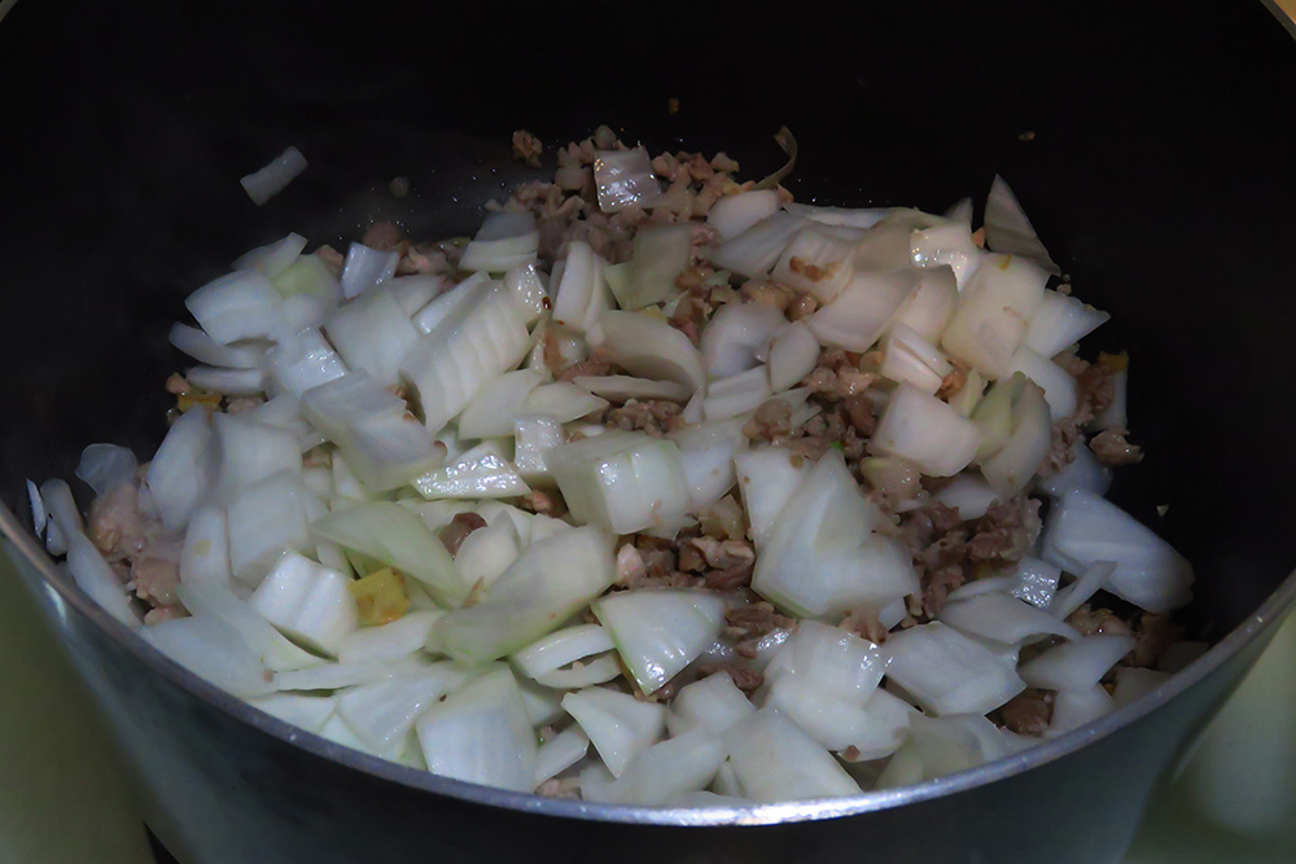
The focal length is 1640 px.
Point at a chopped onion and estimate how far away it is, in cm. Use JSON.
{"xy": [530, 596], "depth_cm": 30.0}
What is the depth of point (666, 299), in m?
0.354
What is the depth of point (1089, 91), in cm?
32.5
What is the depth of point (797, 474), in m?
0.320
